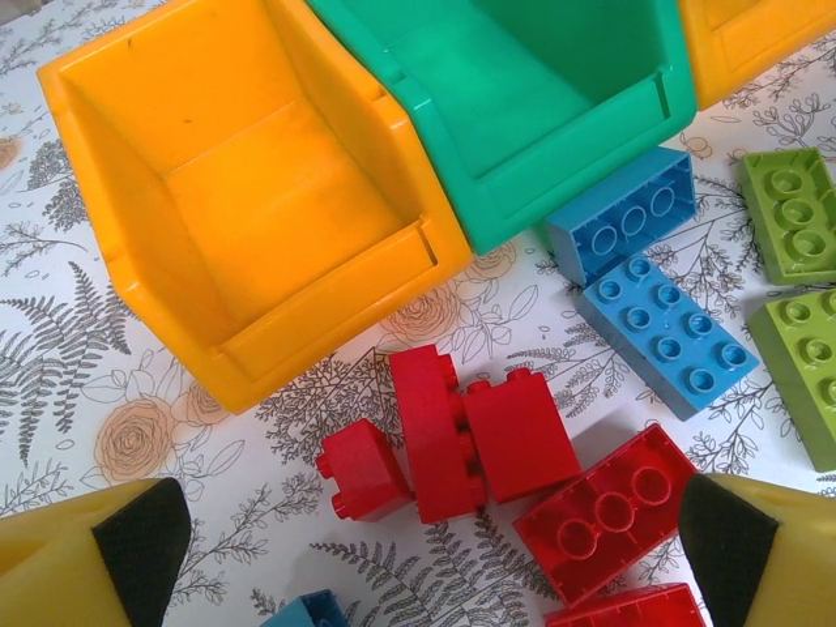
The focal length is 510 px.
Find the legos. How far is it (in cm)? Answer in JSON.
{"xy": [666, 325], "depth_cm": 20.0}
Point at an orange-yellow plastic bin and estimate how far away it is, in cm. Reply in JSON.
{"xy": [131, 195], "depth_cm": 22.2}
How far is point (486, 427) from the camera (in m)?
0.183
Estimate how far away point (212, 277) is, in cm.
26.3
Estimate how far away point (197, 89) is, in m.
0.269
